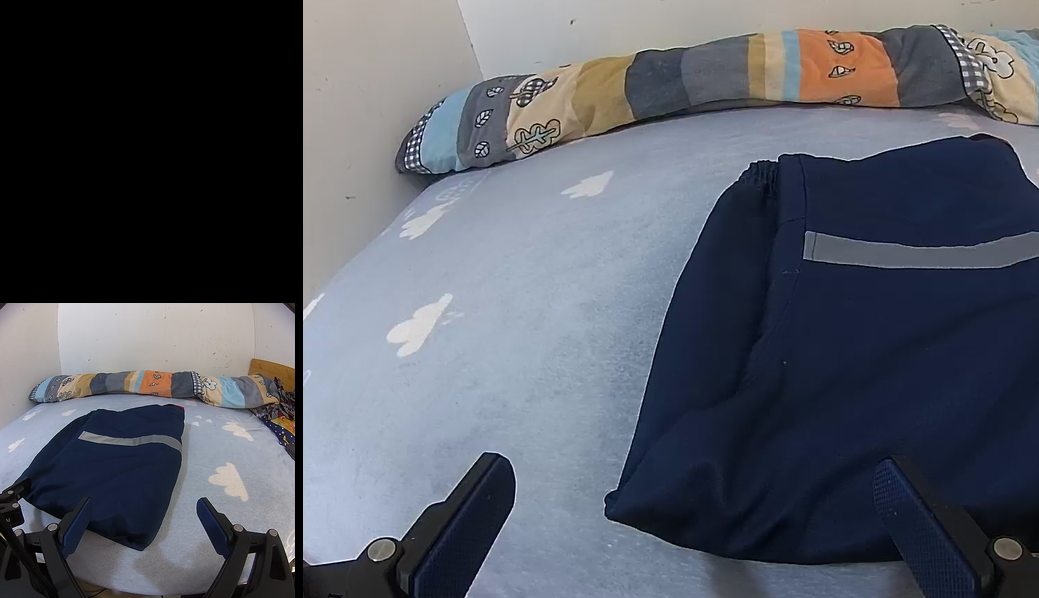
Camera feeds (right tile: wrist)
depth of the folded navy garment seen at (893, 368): 17.5 cm
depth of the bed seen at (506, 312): 38.0 cm
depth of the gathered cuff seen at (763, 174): 33.1 cm
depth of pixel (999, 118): 53.1 cm
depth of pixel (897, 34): 59.0 cm
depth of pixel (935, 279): 20.8 cm
